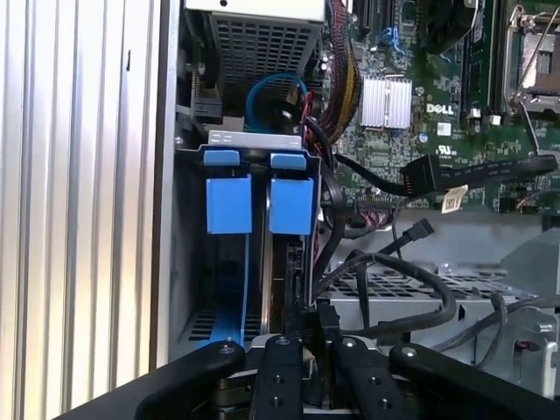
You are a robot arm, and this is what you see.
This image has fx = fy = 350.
In terms of distance from the camera, by what margin does point (519, 132) exceed the point near (290, 204), in centimetres? Just the number.
15.6
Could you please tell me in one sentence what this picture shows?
It shows the inside of an open Dell computer, with a green circuit board, black cables and a bay with blue plastic parts, seen from above a black gripper.
What's the camera's distance to point (478, 244), in centimetres? Just the number.
33.5
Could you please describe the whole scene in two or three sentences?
A black gripper reaches in from the bottom of the view towards a bay with two blue tabs inside an open computer case. To the right are a green circuit board with a Dell logo and several loose black cables with connectors. A ribbed, light-coloured surface runs along the left side.
Range to point (94, 262), in centimetres? Just the number.
30.6
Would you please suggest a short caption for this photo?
Robot gripper over an open computer case
which is nearer, point (176, 335) or the perforated grey cage near (411, 283)
point (176, 335)
